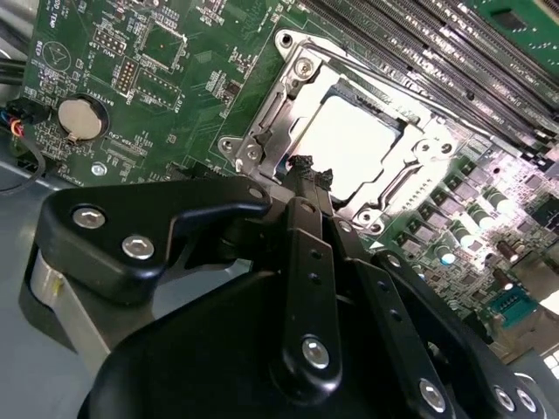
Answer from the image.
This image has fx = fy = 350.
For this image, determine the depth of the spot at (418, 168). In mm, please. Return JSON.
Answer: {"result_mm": 173}
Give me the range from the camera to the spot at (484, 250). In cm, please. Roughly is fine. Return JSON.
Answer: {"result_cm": 20}
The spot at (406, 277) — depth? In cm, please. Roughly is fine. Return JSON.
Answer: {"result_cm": 11}
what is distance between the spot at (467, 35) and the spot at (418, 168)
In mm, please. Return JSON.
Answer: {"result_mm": 61}
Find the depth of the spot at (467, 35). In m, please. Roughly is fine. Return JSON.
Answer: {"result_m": 0.14}
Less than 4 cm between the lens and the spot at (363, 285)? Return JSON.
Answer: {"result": false}
